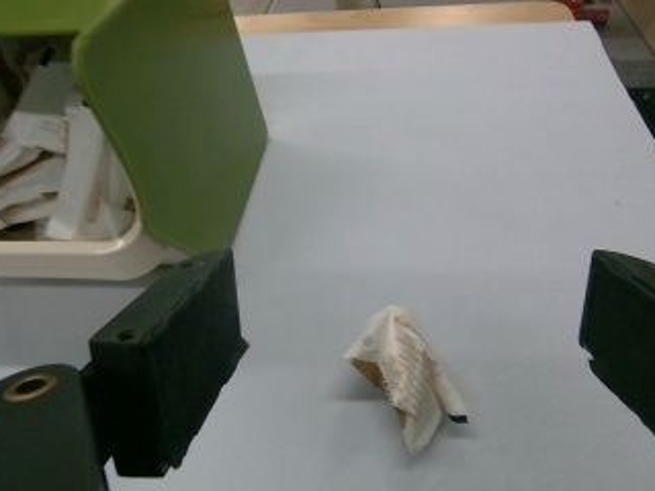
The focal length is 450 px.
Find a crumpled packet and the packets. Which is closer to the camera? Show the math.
Crumpled packet: at (406, 375), depth ≈ 17.2 cm
Packets: at (29, 154), depth ≈ 20.9 cm
Comparison: 17.2 < 20.9
Closer: crumpled packet
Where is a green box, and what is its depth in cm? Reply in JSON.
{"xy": [170, 113], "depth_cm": 18.7}
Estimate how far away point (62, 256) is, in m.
0.17
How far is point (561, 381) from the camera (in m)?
0.19
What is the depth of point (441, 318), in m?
0.21
